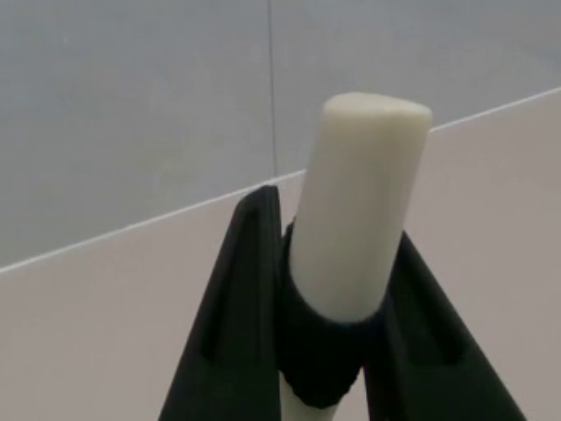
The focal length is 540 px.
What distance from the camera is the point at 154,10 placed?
18.68 inches

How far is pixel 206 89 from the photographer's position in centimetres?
54.1

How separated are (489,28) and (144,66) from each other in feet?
1.394

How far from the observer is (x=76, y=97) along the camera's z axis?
0.486m

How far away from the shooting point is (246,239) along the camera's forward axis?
9.9cm

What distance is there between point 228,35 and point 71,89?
0.154 m

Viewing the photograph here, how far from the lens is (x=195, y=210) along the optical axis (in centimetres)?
60.6

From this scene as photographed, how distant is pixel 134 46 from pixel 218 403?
0.466 m

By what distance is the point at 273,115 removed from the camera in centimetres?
59.6

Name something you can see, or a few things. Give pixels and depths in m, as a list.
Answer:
- utensil (354, 199): 0.071 m

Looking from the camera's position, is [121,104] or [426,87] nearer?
[121,104]

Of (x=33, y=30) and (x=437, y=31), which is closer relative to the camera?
(x=33, y=30)

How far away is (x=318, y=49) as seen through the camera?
574mm

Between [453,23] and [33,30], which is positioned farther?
[453,23]

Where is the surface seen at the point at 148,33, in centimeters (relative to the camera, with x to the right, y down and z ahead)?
(-11.8, -15.6, 48.2)

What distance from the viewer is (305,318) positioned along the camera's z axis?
81mm

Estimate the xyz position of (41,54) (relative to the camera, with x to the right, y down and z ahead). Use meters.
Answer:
(-0.201, -0.130, 0.452)
